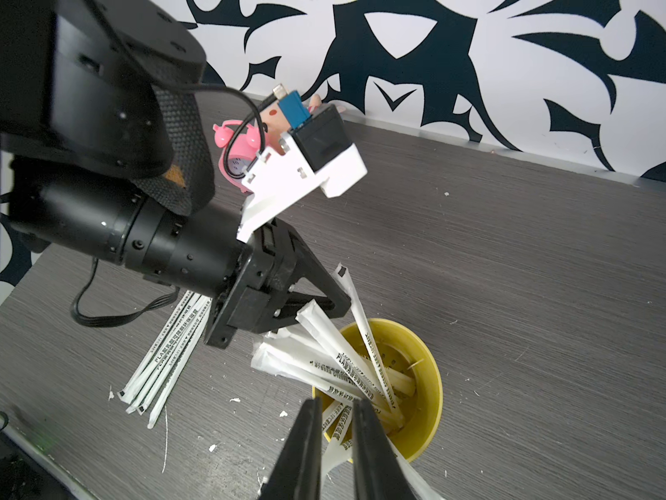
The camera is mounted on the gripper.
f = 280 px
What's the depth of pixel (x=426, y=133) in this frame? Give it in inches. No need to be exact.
22 in
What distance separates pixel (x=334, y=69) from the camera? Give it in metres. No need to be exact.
0.54 m
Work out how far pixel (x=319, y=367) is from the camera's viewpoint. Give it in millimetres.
230 mm
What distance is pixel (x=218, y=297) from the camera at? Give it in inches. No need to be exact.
7 in
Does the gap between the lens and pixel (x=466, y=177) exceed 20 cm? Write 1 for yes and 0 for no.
1
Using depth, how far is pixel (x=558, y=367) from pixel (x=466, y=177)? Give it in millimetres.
302 mm
